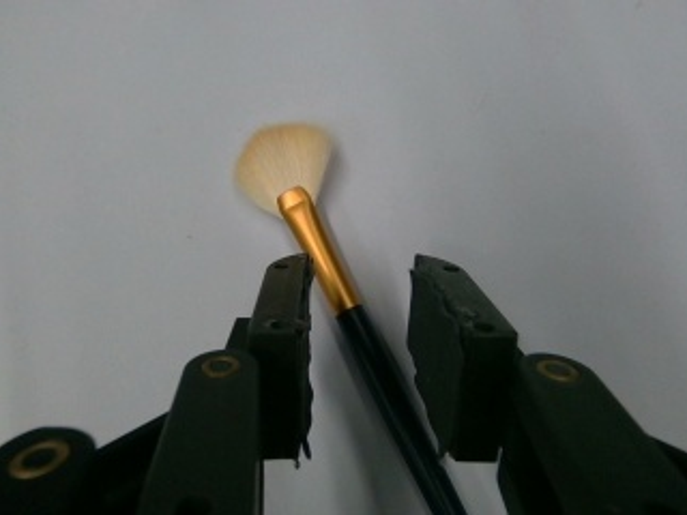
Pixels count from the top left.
If I'm looking through this camera, how far away is pixel <149, 142>?
The z-distance from the camera to pixel <149, 142> is 13.6 centimetres.
What distance separates pixel <117, 104> from the camera?
Looking through the camera, pixel <117, 104> is about 14.0 centimetres away.
closest to cam between pixel <301, 284> and pixel <522, 447>?
Between pixel <301, 284> and pixel <522, 447>, the one closer to the camera is pixel <522, 447>.
What distance separates pixel <114, 74> from the camera?
The distance between the lens and pixel <114, 74> is 14.3 centimetres.
Work out how far pixel <127, 224> is from the camera's viewpoint.
Pixel <127, 224> sits 13.0 centimetres from the camera.
Guess how far pixel <419, 200> is from the lens.
Pixel <419, 200> appears at a camera distance of 13.0 centimetres.
